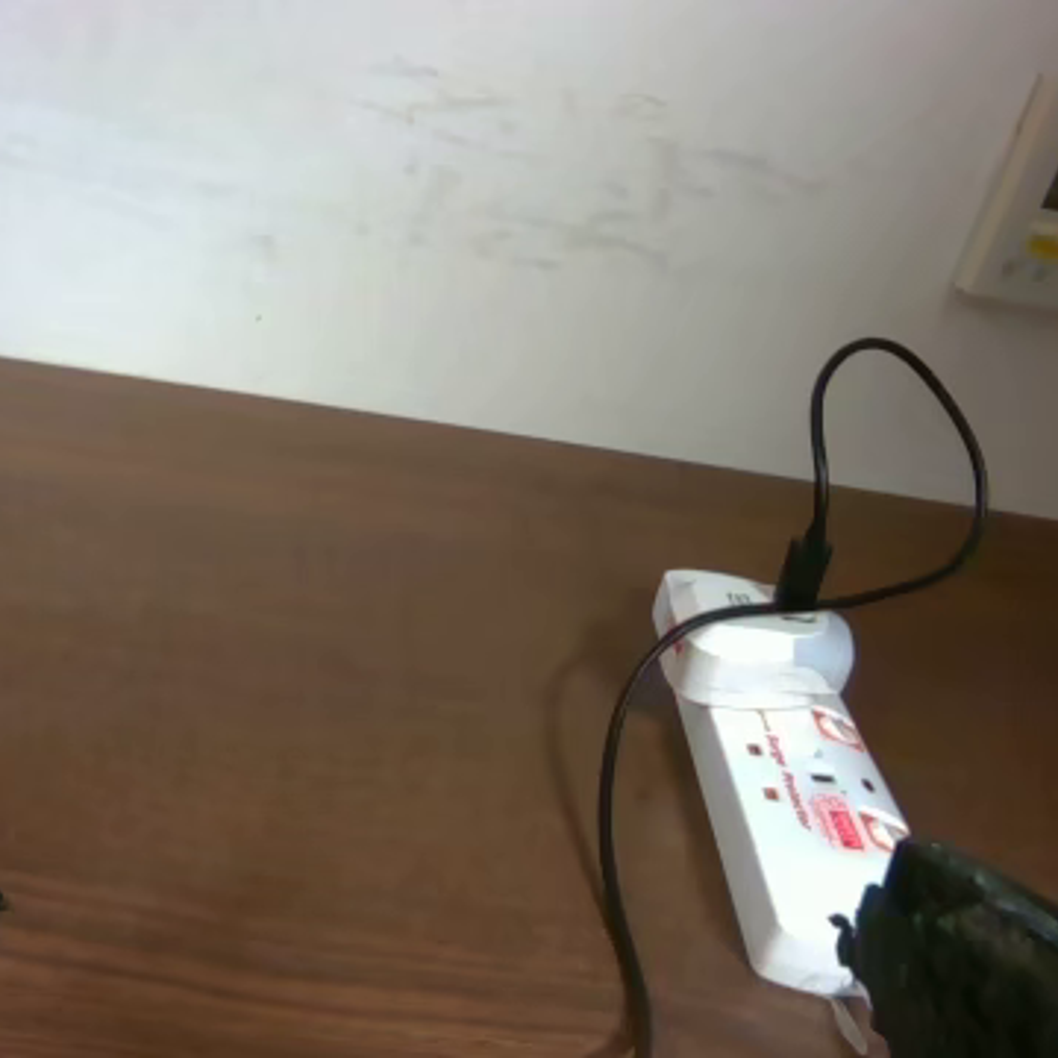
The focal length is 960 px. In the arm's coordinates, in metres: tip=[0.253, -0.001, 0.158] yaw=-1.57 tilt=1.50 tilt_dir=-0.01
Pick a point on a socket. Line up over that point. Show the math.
Socket: pixel (789, 809)
Where the gripper would land: below the picture
Offset right in the picture ~ 0.143 m
Offset up in the picture ~ 0.170 m
Picture right, in the arm's axes = (cos(yaw), sin(yaw)) = (cos(-1.57), sin(-1.57)) = (0.001, -1.000)
Picture up, in the arm's axes = (-sin(yaw), cos(yaw)) = (1.000, 0.001)
Move = offset right * picture right + offset up * picture up = 0.143 * (0.001, -1.000) + 0.170 * (1.000, 0.001) = (0.170, -0.143) m
New position = tip + move = (0.253, -0.001) + (0.170, -0.143) = (0.423, -0.144) m
Distance to move = sqrt(0.170**2 + (-0.143)**2) = 0.222 m
Lined up before moving (within 0.02 m)? 0.222 >= 0.02, so no
